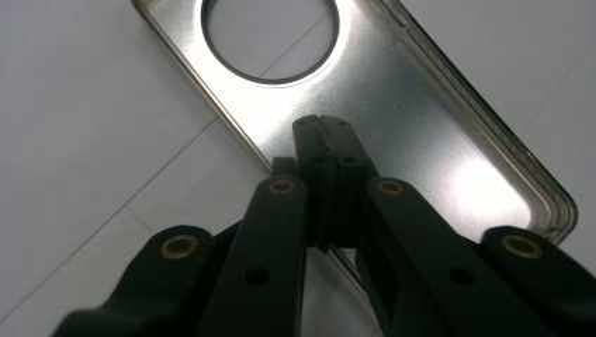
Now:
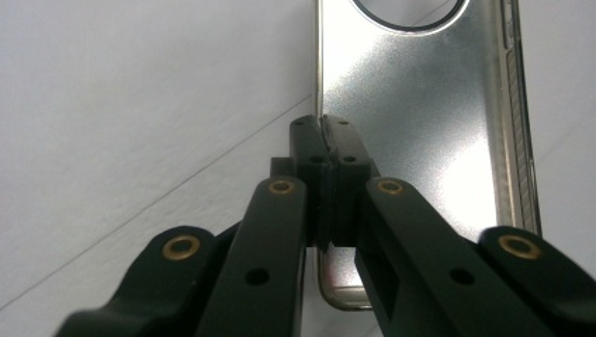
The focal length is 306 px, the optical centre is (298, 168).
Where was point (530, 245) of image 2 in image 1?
on the gripper
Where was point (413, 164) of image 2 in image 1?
hidden
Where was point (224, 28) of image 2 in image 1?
out of view
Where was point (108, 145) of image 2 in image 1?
out of view
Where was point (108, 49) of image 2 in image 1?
out of view
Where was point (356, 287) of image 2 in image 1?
out of view
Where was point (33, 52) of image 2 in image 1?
out of view
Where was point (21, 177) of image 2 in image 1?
out of view
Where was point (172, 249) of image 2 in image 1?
on the gripper
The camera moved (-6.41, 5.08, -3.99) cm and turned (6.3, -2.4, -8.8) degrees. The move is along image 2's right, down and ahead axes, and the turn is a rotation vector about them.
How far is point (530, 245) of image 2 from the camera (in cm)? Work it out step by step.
Same point in image 1: it moves with the camera, so can't triangulate
Depth by eye ≈ 6.3 cm
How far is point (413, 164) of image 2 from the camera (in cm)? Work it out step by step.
Same point in image 1: hidden, so can't triangulate
Depth by eye ≈ 12.8 cm
